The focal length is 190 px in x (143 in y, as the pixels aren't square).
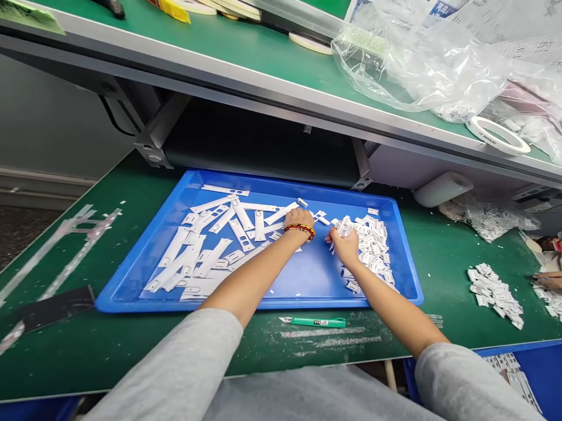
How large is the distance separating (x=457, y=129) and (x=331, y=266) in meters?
0.436

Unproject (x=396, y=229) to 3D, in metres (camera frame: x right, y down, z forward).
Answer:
(0.333, 0.076, 0.493)

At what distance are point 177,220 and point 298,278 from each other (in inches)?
12.53

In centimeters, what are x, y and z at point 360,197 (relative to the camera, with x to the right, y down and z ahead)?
(25.3, -5.5, 56.4)

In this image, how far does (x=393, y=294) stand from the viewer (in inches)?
12.16

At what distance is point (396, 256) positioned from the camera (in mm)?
473

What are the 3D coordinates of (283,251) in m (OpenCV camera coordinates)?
(0.007, 0.094, 0.339)

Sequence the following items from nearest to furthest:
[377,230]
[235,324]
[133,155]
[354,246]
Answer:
[235,324] → [354,246] → [377,230] → [133,155]

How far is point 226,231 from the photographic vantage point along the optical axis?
49.2cm

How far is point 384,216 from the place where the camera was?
0.562m

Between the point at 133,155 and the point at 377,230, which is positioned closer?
the point at 377,230

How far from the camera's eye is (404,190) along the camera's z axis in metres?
0.686

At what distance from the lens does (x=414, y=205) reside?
65.6cm

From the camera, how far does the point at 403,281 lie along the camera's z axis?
43.1cm

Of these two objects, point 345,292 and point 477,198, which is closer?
point 345,292

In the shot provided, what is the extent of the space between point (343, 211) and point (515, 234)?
85.2 centimetres

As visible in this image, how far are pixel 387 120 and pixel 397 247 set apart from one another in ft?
1.436

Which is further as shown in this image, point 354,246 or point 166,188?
point 166,188

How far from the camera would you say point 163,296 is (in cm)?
40.5

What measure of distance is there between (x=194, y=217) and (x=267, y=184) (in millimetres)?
214

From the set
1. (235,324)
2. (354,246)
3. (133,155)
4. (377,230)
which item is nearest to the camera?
(235,324)

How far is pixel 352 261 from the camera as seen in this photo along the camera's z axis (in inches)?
14.83

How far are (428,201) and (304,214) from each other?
1.739 feet
